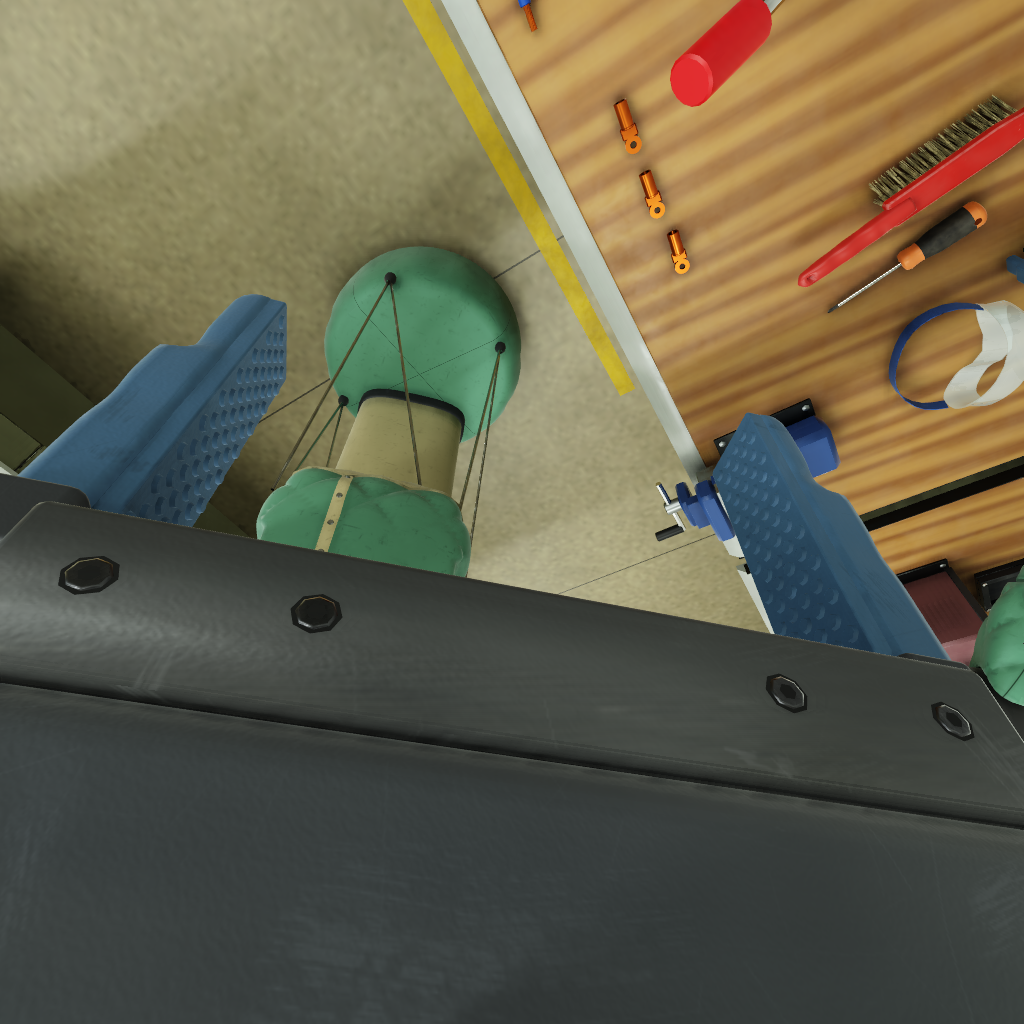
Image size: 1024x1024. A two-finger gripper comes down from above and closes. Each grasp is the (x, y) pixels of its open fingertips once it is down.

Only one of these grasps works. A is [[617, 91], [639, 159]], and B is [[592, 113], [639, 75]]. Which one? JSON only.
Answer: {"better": "A", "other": "slips"}

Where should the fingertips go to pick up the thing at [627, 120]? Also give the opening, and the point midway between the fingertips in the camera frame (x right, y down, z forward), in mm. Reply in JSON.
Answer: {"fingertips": [[604, 140], [648, 105]], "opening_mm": 60, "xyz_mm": [139, -473, 744]}

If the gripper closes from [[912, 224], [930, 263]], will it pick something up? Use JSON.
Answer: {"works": true}

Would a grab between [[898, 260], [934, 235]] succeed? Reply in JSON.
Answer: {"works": false, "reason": "too_narrow"}

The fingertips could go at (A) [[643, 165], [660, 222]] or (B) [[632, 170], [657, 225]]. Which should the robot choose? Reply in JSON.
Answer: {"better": "A", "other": "slips"}

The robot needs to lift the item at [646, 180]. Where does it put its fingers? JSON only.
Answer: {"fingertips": [[627, 204], [675, 181]]}

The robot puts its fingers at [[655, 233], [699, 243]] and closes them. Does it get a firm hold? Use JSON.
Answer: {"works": true}

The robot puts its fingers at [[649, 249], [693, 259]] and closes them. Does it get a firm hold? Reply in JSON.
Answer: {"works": false, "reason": "slips"}

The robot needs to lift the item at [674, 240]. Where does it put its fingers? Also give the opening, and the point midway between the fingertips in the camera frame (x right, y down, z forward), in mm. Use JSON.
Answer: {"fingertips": [[656, 260], [697, 238]], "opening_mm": 59, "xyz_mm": [226, -359, 837]}

